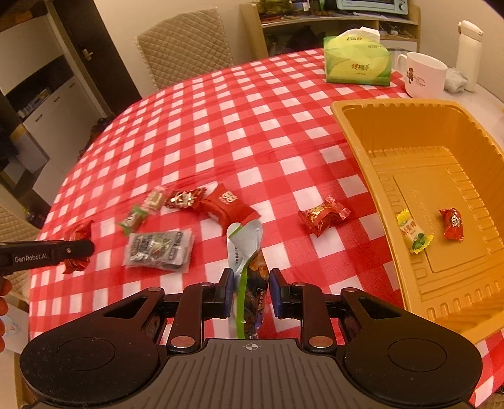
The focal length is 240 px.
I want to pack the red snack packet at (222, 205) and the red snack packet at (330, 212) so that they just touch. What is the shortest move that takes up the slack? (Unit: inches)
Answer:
2
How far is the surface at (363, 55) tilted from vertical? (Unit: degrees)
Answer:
34
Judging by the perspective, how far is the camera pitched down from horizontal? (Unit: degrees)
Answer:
50
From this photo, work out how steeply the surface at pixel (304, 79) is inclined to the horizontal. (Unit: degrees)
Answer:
0
